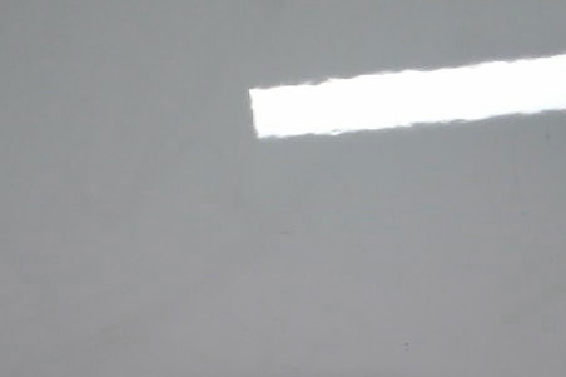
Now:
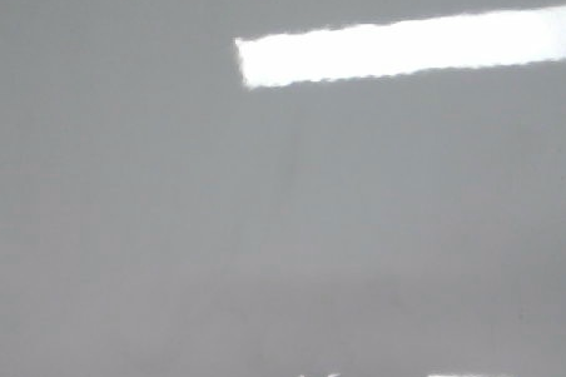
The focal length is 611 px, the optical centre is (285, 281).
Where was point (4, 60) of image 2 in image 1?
out of view
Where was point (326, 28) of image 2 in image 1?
out of view
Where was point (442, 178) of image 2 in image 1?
out of view
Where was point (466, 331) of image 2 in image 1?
[483, 152]
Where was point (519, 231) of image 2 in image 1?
[542, 39]
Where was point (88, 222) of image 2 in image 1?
[54, 58]
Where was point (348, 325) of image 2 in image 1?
[344, 153]
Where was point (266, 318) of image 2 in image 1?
[248, 151]
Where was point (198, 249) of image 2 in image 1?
[174, 80]
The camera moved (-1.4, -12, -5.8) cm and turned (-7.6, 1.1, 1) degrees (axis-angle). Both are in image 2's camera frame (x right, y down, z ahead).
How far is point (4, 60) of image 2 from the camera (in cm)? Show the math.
Match in image 1: out of view, so can't triangulate
Depth by eye ≈ 37.0 cm
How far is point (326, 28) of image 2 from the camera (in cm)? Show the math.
Match in image 1: out of view, so can't triangulate
Depth by eye ≈ 33.8 cm
